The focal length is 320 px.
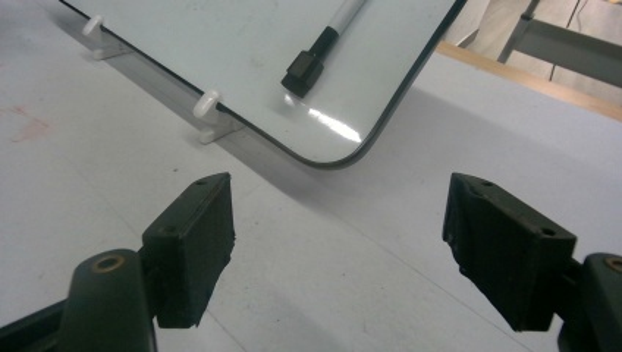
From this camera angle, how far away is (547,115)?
1.054 ft

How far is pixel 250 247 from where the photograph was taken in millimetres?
183

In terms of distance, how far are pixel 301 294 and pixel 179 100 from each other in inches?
7.85

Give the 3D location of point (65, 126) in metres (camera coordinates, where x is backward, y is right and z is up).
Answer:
(-0.238, -0.184, 0.038)

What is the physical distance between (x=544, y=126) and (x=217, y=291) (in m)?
0.33

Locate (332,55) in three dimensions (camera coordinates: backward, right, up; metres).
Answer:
(-0.202, 0.014, 0.078)

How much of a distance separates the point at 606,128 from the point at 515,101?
0.09m

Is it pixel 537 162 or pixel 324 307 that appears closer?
pixel 324 307

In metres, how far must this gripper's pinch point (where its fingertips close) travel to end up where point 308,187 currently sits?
0.11

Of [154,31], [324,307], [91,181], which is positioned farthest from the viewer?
[154,31]

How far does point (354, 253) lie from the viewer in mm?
187

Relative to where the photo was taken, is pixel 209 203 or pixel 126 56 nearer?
pixel 209 203

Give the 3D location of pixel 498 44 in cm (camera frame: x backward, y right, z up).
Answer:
(-202.0, 120.5, 84.5)

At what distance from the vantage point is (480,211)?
0.275 ft

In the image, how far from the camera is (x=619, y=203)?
0.24m

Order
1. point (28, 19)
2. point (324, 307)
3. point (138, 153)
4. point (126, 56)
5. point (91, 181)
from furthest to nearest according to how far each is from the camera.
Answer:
point (28, 19)
point (126, 56)
point (138, 153)
point (91, 181)
point (324, 307)

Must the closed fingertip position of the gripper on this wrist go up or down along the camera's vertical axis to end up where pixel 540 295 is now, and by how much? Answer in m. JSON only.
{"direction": "down", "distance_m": 0.018}

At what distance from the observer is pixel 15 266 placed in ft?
0.53

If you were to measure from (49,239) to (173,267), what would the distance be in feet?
0.51

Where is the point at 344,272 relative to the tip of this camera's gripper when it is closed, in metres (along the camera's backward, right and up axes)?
(-0.066, 0.010, -0.045)

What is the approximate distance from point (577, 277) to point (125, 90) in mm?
318

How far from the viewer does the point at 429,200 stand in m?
0.22

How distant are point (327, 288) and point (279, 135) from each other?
0.10 m

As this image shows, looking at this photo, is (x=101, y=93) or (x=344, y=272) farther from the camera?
(x=101, y=93)

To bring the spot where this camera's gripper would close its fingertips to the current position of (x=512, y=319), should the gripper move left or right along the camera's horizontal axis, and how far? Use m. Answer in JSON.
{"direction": "right", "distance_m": 0.039}

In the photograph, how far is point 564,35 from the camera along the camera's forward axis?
4.554 ft

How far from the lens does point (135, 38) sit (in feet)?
0.89
